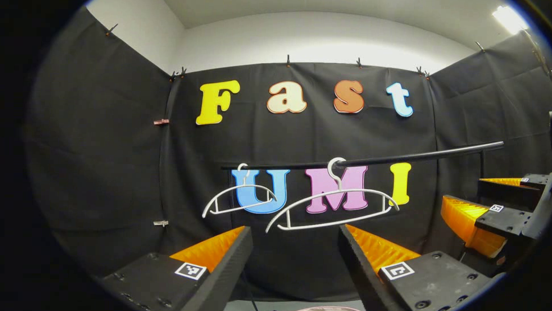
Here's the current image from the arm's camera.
Operator: Which of the two, the spot at (211, 37) or the spot at (273, 252), is further from the camera? Answer in a sentence.
Robot: Comparing the spot at (211, 37) with the spot at (273, 252), the object at greater depth is the spot at (211, 37).
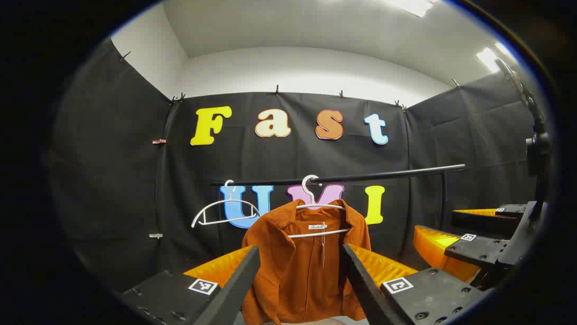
Operator: Which of the two, the spot at (311, 102) or the spot at (311, 224), is further from the camera? Answer in a sentence.
Robot: Comparing the spot at (311, 102) with the spot at (311, 224), the object at greater depth is the spot at (311, 102).
